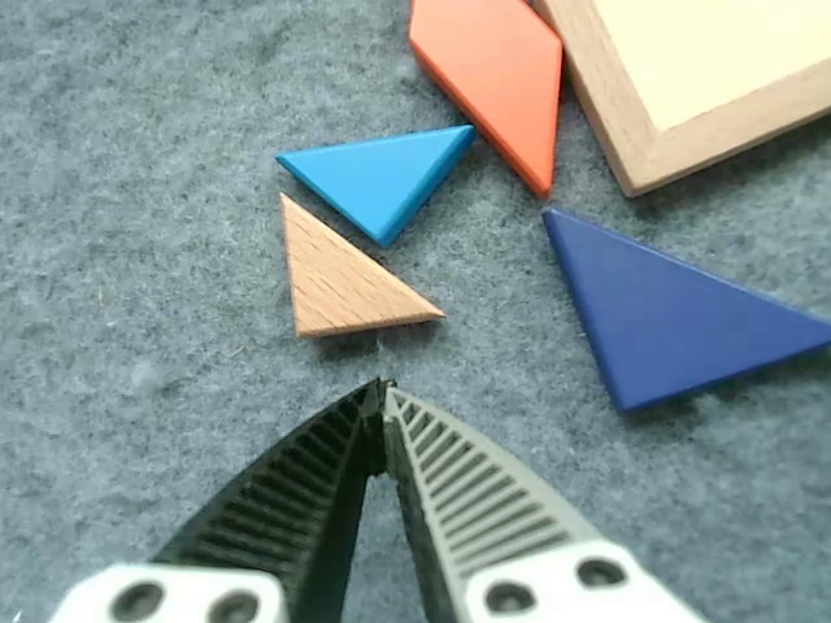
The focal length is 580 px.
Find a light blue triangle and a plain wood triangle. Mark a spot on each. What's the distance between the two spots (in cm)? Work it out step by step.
Light blue triangle: at (383, 175), depth ≈ 13.4 cm
Plain wood triangle: at (339, 274), depth ≈ 13.3 cm
Gap in the image plane ≈ 2.5 cm
Depth gap = 13.4 − 13.3 = 0.1 cm
Distance = √(gap in the image plane² + depth gap²) = √(2.5² + 0.1²) = 2.5 cm
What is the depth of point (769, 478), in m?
0.125
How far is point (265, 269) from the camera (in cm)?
14.7
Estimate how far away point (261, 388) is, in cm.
14.4
